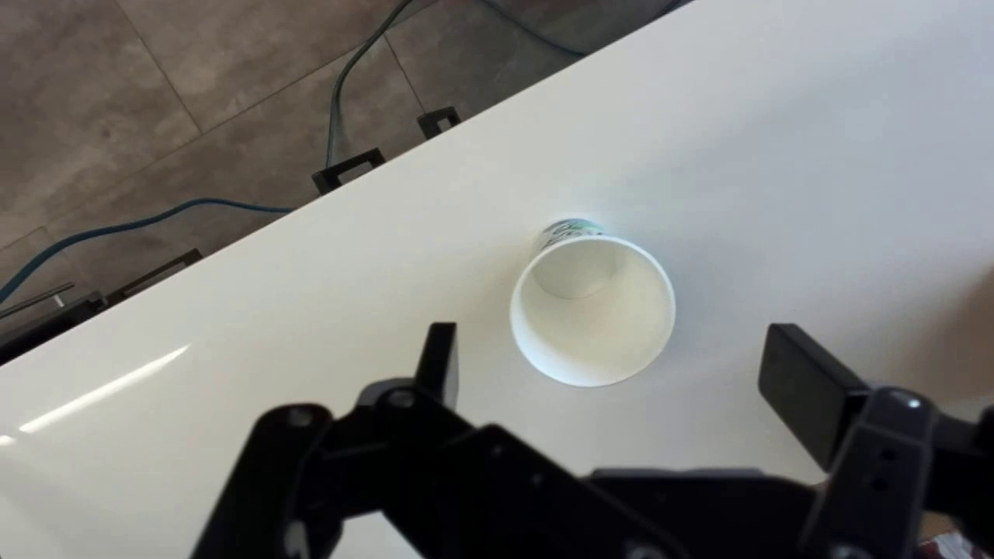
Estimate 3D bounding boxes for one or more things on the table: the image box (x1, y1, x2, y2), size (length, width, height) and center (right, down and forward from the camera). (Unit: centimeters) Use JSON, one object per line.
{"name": "white paper cup", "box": [510, 219, 676, 387], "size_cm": [8.7, 8.5, 11.2], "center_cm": [5.3, 0.4, 36.3]}

